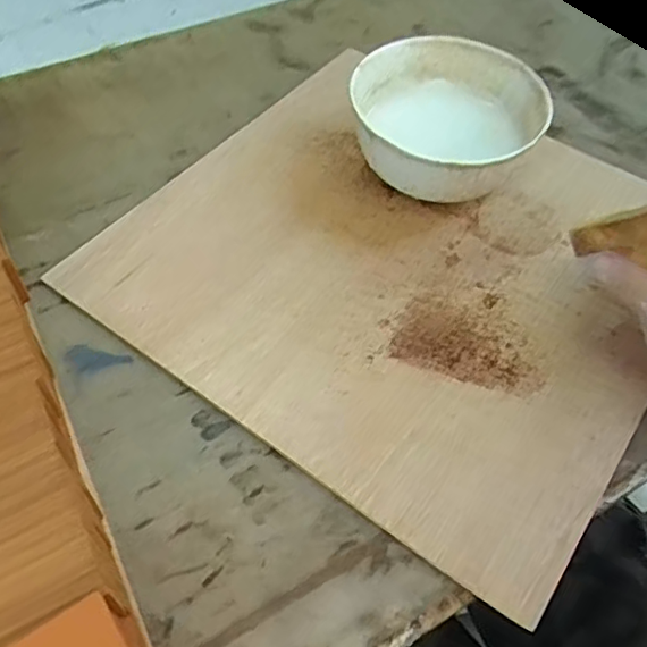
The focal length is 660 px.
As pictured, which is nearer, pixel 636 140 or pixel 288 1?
pixel 636 140

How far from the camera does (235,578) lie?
376 millimetres

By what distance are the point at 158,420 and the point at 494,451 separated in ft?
0.722

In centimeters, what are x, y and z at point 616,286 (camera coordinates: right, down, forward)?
(19.8, -2.5, 44.4)

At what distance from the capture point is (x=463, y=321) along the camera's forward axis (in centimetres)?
48.6

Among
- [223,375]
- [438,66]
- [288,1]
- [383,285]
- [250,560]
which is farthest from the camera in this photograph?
[288,1]

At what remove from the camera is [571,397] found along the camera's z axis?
452 mm

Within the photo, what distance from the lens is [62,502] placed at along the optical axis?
1.021ft

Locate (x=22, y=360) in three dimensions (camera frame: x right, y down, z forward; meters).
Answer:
(-0.163, 0.020, 0.356)

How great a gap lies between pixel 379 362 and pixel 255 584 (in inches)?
6.66

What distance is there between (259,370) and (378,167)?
203 millimetres

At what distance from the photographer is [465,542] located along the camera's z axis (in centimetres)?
38.9

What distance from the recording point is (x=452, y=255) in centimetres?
52.3

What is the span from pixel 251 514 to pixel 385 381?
0.420 ft

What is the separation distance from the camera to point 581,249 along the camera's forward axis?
461 mm

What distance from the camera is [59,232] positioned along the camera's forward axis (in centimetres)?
52.5

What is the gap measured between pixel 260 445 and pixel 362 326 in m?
0.119

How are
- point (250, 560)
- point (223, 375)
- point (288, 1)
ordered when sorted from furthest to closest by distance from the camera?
point (288, 1) → point (223, 375) → point (250, 560)

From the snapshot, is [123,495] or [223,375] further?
[223,375]

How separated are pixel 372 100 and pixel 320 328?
8.47 inches

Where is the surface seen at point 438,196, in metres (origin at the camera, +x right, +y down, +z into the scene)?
(0.093, -0.102, 0.532)

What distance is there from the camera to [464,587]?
379mm

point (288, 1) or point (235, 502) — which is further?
point (288, 1)
